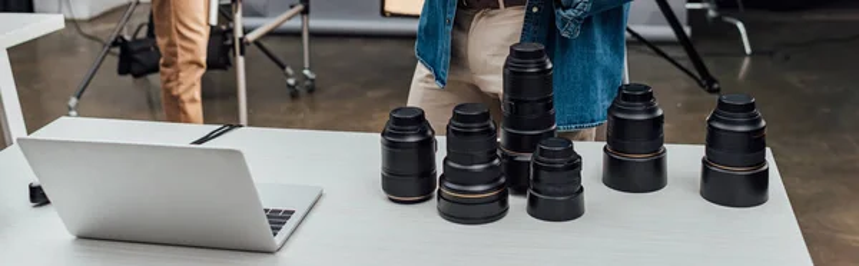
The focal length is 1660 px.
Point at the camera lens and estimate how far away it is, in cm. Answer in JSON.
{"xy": [526, 110], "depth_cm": 217.9}
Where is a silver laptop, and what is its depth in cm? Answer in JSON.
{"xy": [165, 195], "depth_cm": 202.7}
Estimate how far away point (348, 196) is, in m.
2.218
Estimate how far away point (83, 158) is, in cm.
200.9
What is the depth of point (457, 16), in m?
2.709
